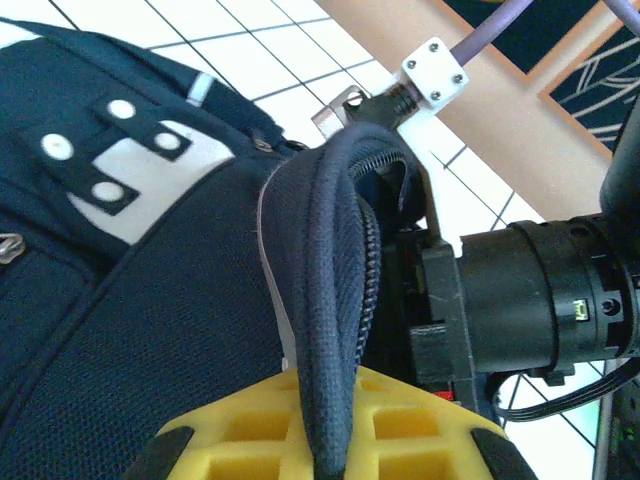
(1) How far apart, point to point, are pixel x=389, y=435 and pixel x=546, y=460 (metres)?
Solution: 0.37 m
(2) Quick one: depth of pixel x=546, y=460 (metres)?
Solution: 0.35 m
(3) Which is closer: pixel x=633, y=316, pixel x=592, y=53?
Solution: pixel x=633, y=316
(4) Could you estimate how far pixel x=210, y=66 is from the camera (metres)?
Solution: 0.43 m
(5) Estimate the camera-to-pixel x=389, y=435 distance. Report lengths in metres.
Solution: 0.07 m
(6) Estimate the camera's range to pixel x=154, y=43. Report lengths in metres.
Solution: 0.41 m
